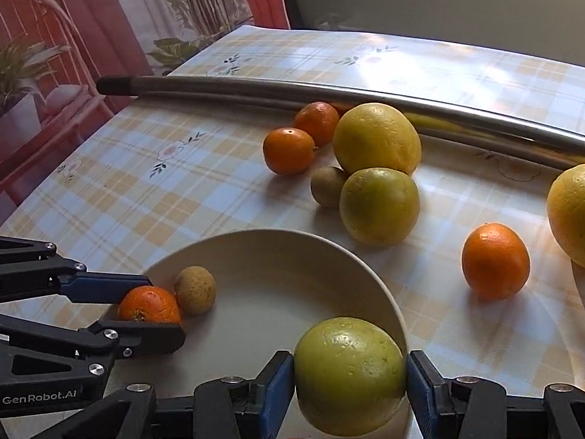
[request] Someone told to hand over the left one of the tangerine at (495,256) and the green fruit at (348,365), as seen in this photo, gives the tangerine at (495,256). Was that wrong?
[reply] yes
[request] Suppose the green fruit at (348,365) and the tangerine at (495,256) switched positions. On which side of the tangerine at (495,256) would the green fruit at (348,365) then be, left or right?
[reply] right
